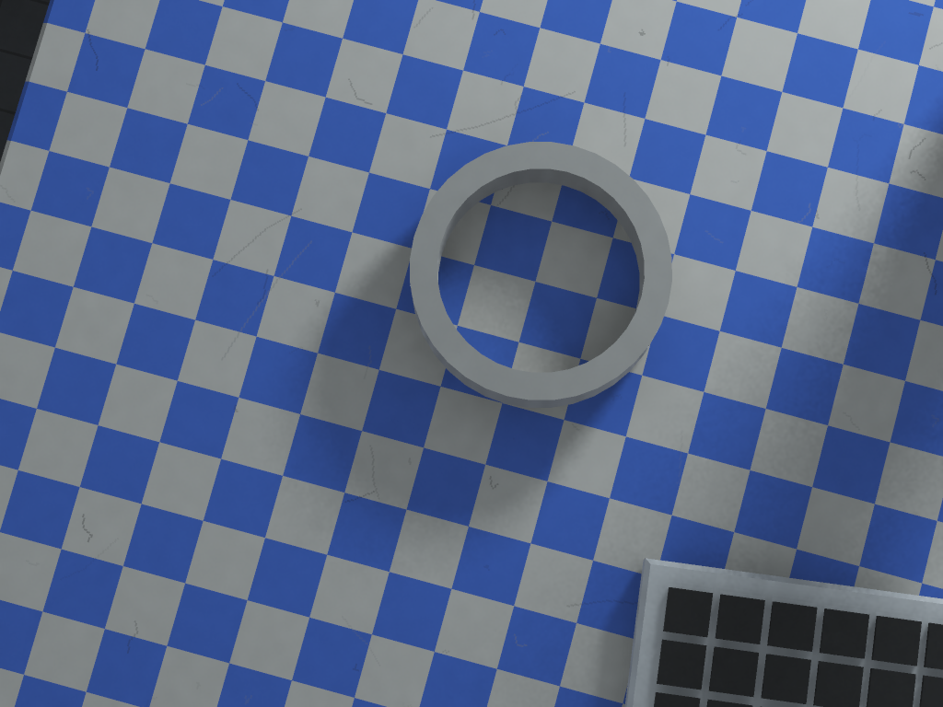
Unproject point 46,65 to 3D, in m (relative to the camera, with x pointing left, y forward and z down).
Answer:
(0.162, 0.877, -0.110)

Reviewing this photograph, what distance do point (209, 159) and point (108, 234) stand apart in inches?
1.87

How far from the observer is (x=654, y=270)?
842 mm

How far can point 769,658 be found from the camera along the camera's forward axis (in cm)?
82.9

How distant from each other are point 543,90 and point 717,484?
16.3 centimetres

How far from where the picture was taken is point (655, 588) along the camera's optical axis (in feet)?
2.740

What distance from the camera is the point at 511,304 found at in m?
0.864

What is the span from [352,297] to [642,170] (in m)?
0.120

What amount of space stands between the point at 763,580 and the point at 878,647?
47mm

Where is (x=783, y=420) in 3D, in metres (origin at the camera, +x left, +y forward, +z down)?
(-0.116, 0.858, 0.025)

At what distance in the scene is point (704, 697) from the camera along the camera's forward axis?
0.830 m

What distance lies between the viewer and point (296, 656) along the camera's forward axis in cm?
84.6

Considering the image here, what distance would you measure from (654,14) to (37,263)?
253mm

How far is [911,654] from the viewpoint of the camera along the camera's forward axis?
2.720ft

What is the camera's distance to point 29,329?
0.863 meters

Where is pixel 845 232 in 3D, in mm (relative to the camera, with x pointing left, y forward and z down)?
(-141, 868, -46)

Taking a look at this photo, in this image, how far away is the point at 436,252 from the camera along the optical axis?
0.842m
